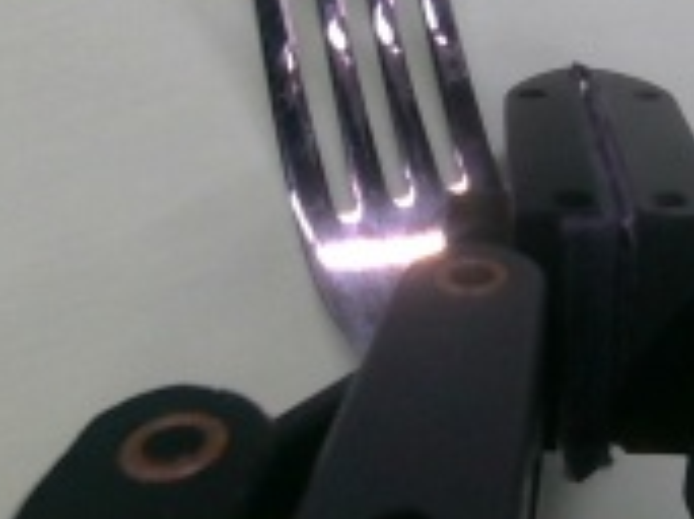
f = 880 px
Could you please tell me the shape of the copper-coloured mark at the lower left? A round ring
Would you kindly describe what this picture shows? A shiny metal fork lies on a pale surface, with dark gripper parts in front of it and to its right.
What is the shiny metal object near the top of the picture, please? It is a fork.
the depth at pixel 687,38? 10.7 cm
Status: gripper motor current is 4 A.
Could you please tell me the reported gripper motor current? The gripper motor current is 4 A.
